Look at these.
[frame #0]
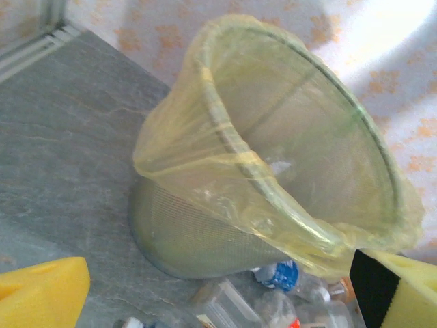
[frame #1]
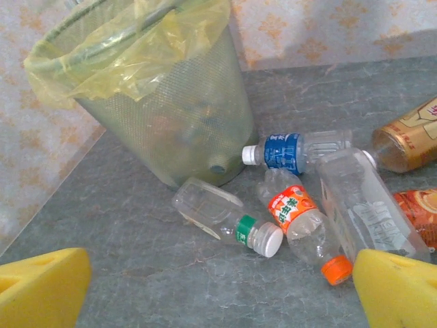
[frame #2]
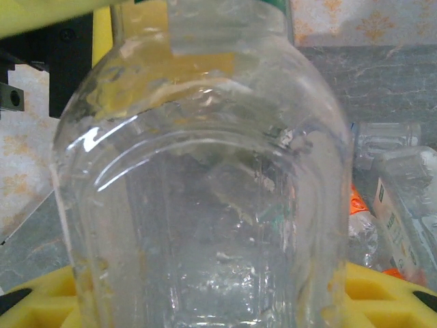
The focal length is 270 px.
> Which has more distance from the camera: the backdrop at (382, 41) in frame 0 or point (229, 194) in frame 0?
The backdrop at (382, 41) in frame 0
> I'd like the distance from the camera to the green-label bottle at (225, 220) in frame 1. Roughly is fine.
Approximately 346mm
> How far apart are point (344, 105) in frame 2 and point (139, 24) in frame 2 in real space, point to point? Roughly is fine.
Approximately 427mm
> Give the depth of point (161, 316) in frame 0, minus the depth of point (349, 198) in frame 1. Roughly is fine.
94mm
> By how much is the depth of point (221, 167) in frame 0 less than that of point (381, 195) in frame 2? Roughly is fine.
94mm
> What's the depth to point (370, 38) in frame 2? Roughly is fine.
Approximately 496mm
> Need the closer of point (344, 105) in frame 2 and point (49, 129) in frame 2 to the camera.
Point (344, 105) in frame 2
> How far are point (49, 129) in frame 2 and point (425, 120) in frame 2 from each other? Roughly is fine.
Approximately 744mm
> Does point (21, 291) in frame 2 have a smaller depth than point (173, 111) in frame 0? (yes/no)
Yes
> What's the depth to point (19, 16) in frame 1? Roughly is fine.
Approximately 603mm
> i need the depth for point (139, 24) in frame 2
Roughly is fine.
Approximately 76mm
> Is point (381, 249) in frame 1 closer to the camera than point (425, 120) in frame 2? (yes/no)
Yes
